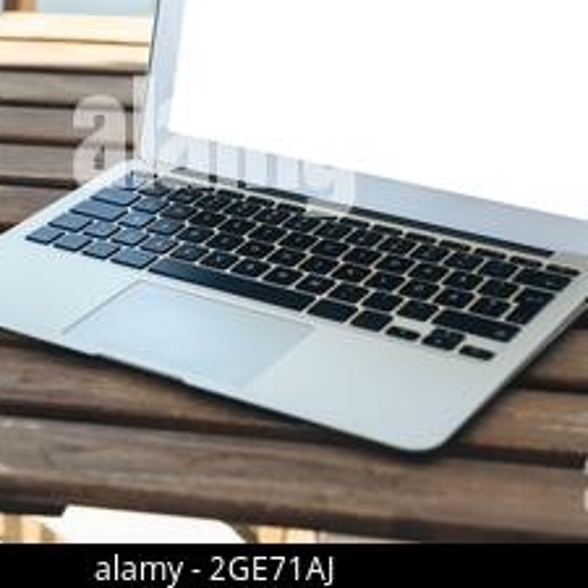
distance from camera to the laptop hinge at pixel [364, 212] = 120 cm
the surface at [24, 113] or the laptop keyboard at pixel [312, 262] farther away = the surface at [24, 113]
range to the blank laptop screen at pixel [403, 40] = 120 cm
the laptop key at pixel [233, 286] camera distance = 113 cm
